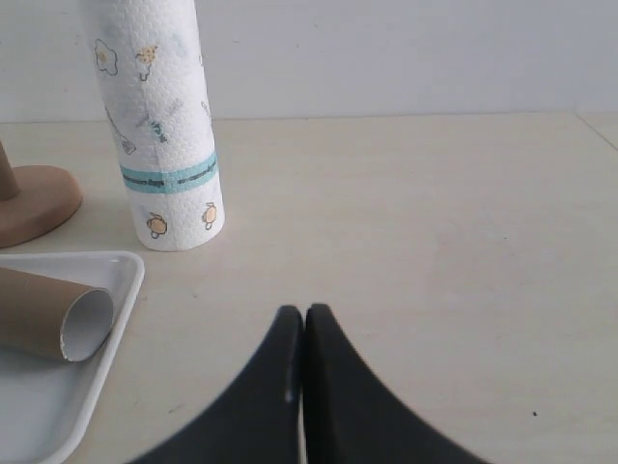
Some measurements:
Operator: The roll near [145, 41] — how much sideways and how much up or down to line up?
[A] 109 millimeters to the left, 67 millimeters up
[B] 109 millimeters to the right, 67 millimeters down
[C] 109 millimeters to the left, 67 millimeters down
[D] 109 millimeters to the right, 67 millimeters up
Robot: A
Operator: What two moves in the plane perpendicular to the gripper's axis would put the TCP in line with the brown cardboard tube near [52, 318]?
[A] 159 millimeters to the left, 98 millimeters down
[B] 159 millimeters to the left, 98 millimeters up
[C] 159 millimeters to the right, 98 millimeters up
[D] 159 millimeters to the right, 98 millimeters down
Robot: A
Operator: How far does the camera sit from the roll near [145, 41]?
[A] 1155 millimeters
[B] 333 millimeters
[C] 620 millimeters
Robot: B
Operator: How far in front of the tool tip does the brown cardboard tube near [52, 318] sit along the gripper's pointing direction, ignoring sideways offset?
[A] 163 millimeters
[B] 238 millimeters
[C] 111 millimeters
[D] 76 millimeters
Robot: A
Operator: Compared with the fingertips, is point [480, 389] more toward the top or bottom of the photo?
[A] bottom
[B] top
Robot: A
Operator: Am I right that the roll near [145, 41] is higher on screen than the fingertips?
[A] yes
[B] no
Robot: A
